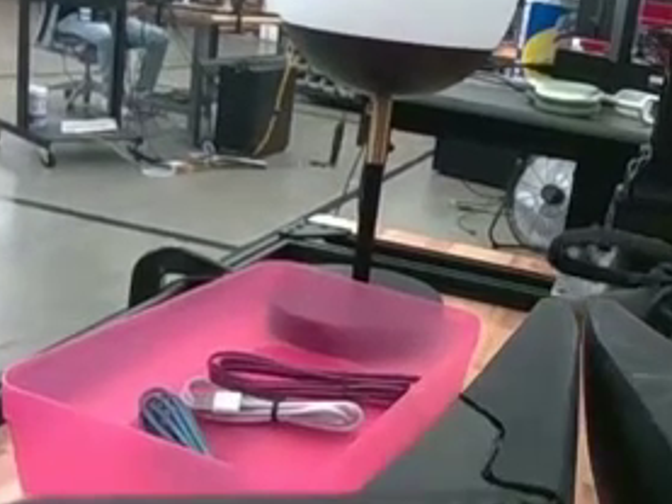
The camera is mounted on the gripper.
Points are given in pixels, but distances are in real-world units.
A straight line from the point at (32, 212) to the point at (98, 422) would be 11.2 feet long.
The distance between the camera and the point at (209, 44) comes out to 15.9 feet.
From the lens, the point at (668, 233) is about 2.3 feet away.
The point at (98, 422) appears at a camera distance of 1.4 feet.
The point at (161, 221) lies at a distance from the point at (209, 44) of about 5.4 feet.
The point at (161, 221) appears at a camera distance of 11.9 feet.
From where the picture was taken, the point at (568, 42) is about 5.0 feet away.
Of the point at (622, 381) and the point at (32, 212), the more distant from the viewpoint is the point at (32, 212).
